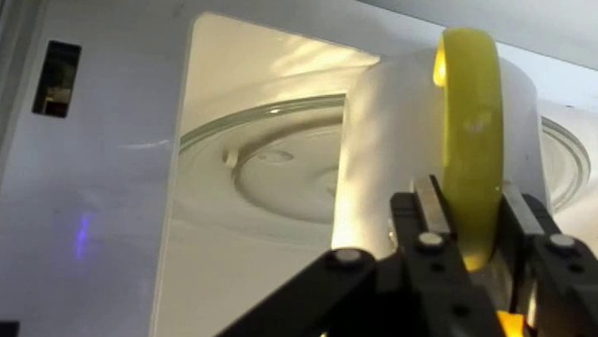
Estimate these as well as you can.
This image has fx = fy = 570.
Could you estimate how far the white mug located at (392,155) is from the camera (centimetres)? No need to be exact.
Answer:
18 cm.
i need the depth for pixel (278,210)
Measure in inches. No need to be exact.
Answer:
16 in.
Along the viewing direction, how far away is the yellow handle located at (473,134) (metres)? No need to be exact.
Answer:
0.15 m.
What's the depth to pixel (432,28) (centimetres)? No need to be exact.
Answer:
26 cm.
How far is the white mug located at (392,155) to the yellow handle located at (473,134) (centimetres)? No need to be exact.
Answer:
3 cm.
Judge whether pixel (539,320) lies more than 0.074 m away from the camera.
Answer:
Yes.
